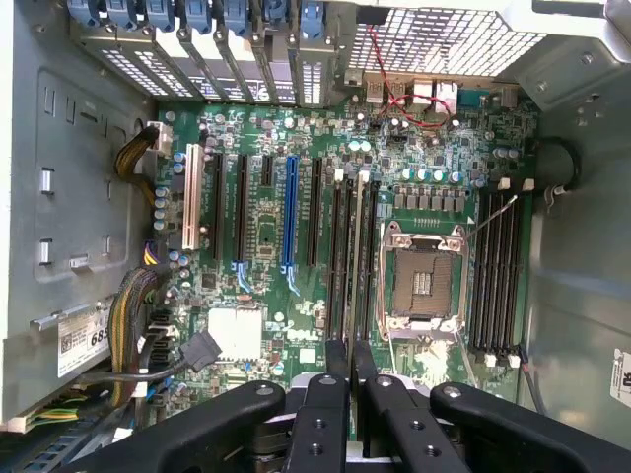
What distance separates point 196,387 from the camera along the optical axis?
329 mm

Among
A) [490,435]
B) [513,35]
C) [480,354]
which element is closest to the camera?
[490,435]

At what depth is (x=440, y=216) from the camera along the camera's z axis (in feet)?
1.080

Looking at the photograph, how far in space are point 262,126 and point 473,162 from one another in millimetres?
180

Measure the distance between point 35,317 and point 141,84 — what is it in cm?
17.7

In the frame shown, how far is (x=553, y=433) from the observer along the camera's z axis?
0.081 metres

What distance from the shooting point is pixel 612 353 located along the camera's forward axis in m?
0.247

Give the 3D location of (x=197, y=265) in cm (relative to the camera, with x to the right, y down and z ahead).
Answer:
(-9.9, 2.1, 32.8)

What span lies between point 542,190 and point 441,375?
0.178 m

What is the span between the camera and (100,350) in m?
0.270

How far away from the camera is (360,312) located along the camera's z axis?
0.330 m

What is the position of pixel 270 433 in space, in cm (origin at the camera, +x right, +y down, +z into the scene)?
(-1.1, 4.8, 9.7)

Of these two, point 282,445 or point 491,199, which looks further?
point 491,199

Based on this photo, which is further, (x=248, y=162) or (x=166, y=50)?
(x=248, y=162)

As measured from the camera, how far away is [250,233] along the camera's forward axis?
1.074 feet

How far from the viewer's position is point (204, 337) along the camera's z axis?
0.902 ft

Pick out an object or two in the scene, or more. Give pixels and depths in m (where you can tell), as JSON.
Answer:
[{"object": "blue socket", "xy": [290, 212], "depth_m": 0.317}, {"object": "ram", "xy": [356, 247]}, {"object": "CPU socket", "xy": [424, 276], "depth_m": 0.330}]

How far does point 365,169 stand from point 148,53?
0.577 feet
